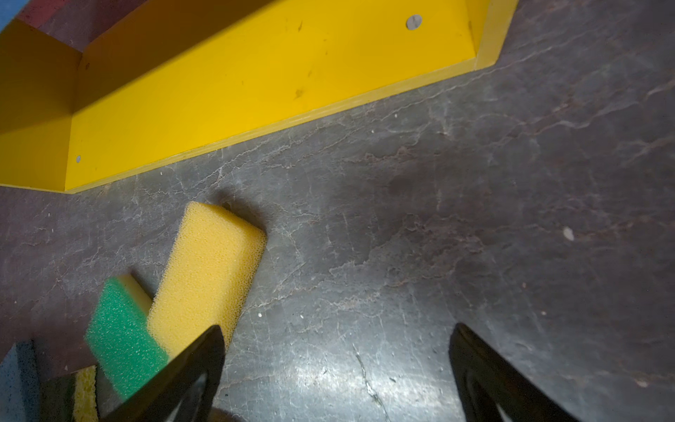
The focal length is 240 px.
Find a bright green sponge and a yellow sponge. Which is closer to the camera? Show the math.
Bright green sponge: pixel (130, 355), depth ≈ 21.5 cm
Yellow sponge: pixel (216, 252), depth ≈ 18.0 cm
Compare the depths: 18.0 < 21.5
Closer: yellow sponge
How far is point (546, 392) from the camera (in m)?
0.118
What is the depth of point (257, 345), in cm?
18.8
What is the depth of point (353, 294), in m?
0.162
